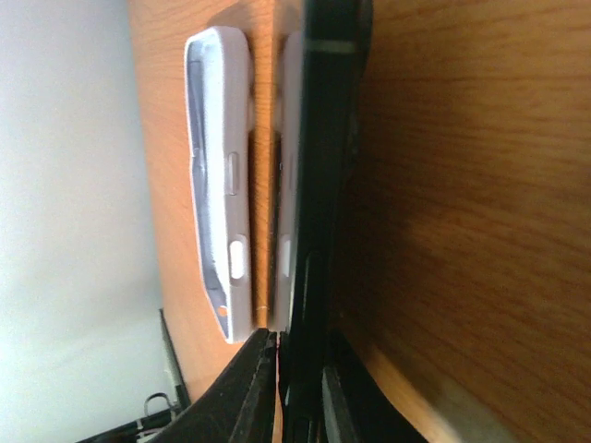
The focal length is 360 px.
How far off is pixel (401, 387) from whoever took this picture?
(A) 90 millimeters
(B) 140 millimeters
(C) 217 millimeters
A
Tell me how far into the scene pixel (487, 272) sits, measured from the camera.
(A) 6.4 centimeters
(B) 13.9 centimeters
A
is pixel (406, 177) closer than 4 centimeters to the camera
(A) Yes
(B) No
B
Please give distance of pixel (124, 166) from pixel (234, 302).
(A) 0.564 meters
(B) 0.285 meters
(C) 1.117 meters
A
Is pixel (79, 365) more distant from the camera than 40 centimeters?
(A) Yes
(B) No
A
